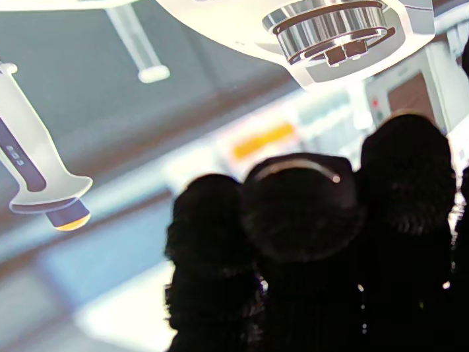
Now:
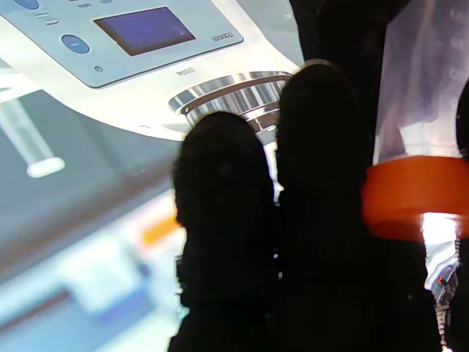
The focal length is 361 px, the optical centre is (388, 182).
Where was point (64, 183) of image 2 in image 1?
[169, 92]
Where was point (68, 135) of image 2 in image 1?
[173, 44]
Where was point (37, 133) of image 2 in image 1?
[146, 40]
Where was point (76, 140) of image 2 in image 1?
[180, 50]
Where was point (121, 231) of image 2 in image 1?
[216, 143]
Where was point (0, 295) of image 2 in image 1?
[116, 186]
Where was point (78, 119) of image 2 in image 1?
[182, 30]
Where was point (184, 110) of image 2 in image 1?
[276, 30]
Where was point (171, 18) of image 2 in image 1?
out of view
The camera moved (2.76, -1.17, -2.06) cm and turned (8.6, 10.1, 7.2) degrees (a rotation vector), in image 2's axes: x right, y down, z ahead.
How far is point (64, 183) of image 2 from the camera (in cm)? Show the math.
Match in image 1: (169, 92)
Lens distortion: small
With the camera's turn undone = (169, 92) rotated by (-8.6, -10.1, -7.2) degrees = (69, 175)
Shift in y = 175 − 183 = -8 px, too small to triangulate
Depth ≈ 47.4 cm
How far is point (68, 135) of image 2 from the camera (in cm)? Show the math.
Match in image 1: (173, 44)
Lens distortion: too large to triangulate
Depth ≈ 48.3 cm
